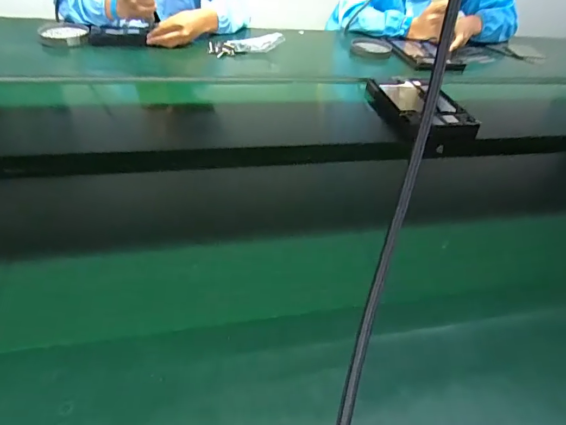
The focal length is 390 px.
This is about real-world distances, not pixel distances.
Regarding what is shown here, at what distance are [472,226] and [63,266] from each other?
1.792 ft

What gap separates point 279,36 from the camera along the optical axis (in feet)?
3.289

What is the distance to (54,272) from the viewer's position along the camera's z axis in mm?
452

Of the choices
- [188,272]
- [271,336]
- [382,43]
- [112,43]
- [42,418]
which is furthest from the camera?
[382,43]

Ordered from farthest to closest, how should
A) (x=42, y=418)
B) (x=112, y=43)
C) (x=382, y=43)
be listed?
1. (x=382, y=43)
2. (x=112, y=43)
3. (x=42, y=418)

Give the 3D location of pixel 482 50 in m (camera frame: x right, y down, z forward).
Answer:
(0.580, -0.471, 1.126)

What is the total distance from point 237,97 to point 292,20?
1.221 ft

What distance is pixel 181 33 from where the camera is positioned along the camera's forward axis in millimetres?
953

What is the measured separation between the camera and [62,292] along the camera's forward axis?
0.430m

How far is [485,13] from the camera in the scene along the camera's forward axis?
3.741ft

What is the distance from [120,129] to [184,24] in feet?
1.103

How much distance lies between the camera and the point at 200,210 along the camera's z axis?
73.8cm

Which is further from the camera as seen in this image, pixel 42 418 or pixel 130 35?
pixel 130 35

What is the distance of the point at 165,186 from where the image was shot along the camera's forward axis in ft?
2.330

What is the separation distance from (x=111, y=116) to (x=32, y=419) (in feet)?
2.907

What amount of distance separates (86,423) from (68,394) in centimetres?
3.2

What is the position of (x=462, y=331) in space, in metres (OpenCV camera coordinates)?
(0.195, 0.129, 0.420)

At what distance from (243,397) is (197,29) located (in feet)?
3.041

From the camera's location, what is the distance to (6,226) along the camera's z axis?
55.2 centimetres

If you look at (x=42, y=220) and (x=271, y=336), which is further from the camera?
(x=42, y=220)

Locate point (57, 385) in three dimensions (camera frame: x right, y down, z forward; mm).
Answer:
(-201, 154, 345)

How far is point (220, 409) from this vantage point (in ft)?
1.137

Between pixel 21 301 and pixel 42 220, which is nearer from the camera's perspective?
pixel 21 301
